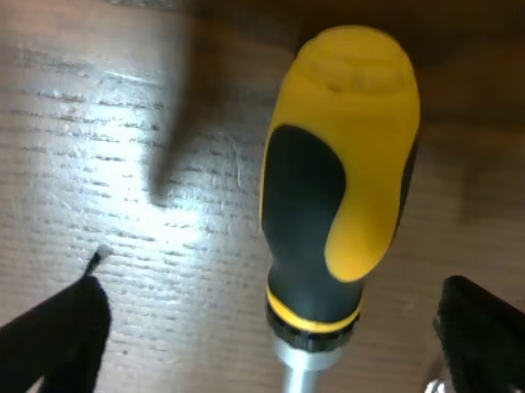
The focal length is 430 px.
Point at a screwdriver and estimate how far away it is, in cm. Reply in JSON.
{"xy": [340, 153], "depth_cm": 7.2}
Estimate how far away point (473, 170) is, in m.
0.107
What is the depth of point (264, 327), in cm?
13.6
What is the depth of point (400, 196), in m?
0.078
